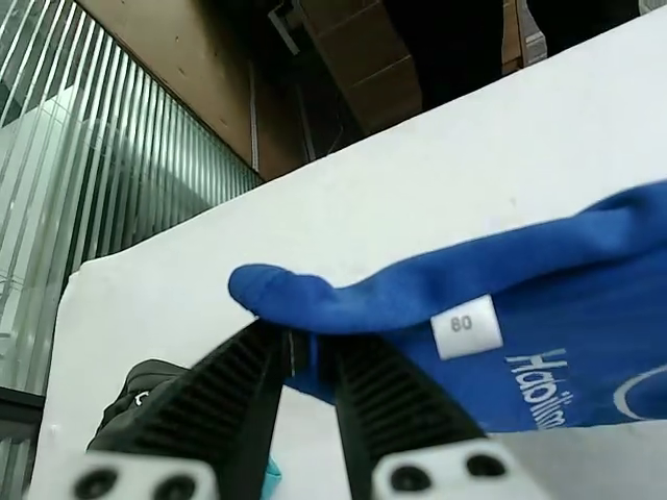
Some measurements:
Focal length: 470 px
When you look at this picture and think about how far things are from the camera, which would you say is nearer, the blue shirt at x=521, y=303 or the point at x=306, y=246? blue shirt at x=521, y=303
Distance, the blue shirt at x=521, y=303 to the point at x=472, y=166 in centimetres? 35.5
Please tell me the depth of the point at x=507, y=143 as seen from the camera. Report lengths in centimetres. 45.9
What distance separates the point at x=483, y=119 from the camera in centimetres? 48.5
How far away from the viewer does the point at x=472, y=166 sit in centimetres? 46.4
